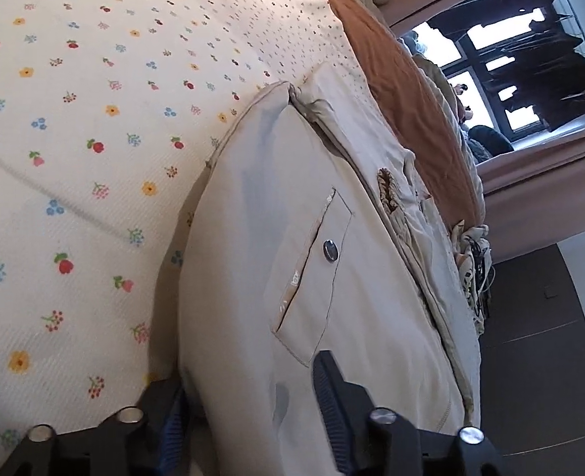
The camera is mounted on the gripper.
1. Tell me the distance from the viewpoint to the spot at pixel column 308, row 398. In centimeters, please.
It's roughly 12.9 centimeters from the lens.
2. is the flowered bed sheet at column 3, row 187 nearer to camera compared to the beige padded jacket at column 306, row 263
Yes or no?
yes
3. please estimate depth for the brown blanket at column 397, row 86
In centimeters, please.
Close to 70.6 centimeters.
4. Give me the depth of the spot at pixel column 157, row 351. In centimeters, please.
It's 9.2 centimeters away.
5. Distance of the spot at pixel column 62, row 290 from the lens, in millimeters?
Close to 74 millimeters.
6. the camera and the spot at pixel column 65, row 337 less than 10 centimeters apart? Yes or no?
yes
